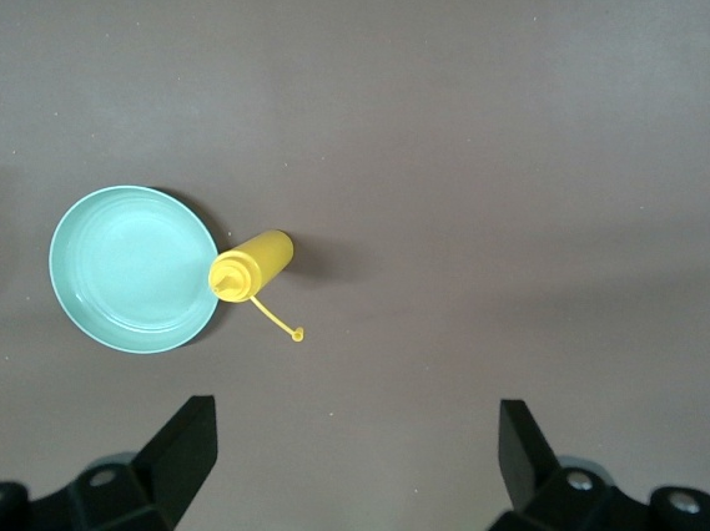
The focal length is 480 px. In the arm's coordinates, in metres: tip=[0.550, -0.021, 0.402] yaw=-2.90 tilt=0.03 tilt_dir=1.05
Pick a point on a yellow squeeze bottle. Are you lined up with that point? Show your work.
Yellow squeeze bottle: pixel (242, 269)
Spot straight below the gripper: (389, 237)
Gap right in the picture ≈ -0.123 m
Gap up in the picture ≈ -0.007 m
Picture right, in the arm's axes = (cos(yaw), sin(yaw)) = (cos(-2.90), sin(-2.90)) = (-0.971, -0.239)
Picture up, in the arm's axes = (-sin(yaw), cos(yaw)) = (0.239, -0.971)
Move = gap right × picture right + gap up × picture up = -0.123 × (-0.971, -0.239) + (-0.007) × (0.239, -0.971) = (0.118, 0.036) m
New position = tip + move = (0.550, -0.021) + (0.118, 0.036) = (0.668, 0.015) m
Length of the move = √(0.118² + 0.036²) = 0.123 m
Lined up (within 0.02 m)? 0.123 ≥ 0.02, so no
